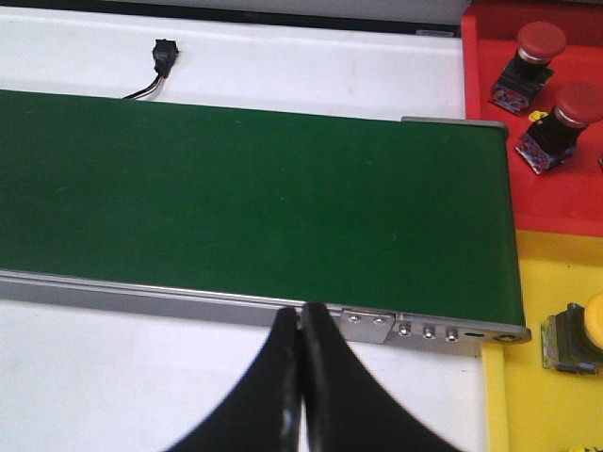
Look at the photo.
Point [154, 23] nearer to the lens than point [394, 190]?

Nope

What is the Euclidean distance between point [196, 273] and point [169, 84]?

25 cm

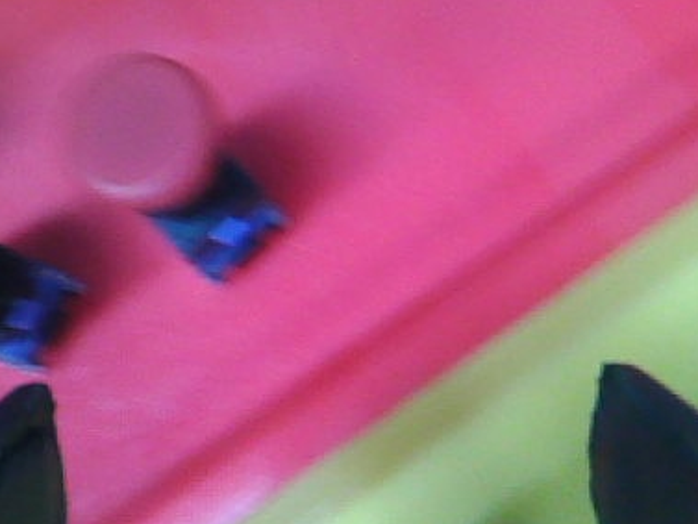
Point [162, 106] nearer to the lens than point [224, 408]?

Yep

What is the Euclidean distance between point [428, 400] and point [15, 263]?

12 cm

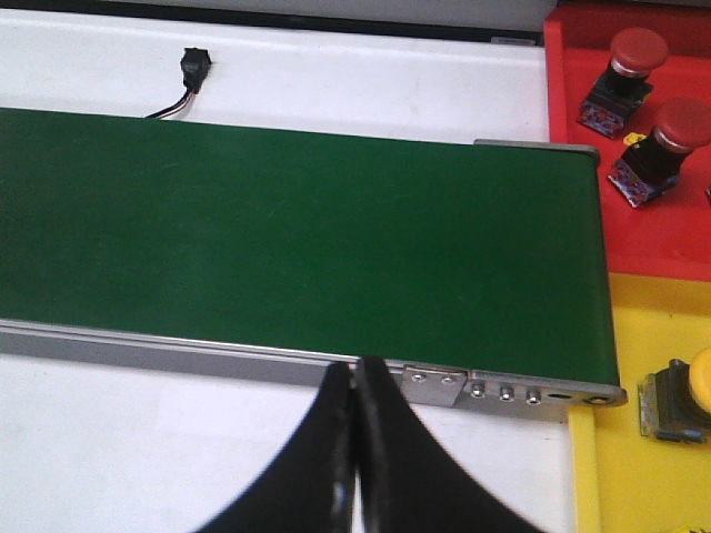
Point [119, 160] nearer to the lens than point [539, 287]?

Nope

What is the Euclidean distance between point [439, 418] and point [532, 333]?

9 cm

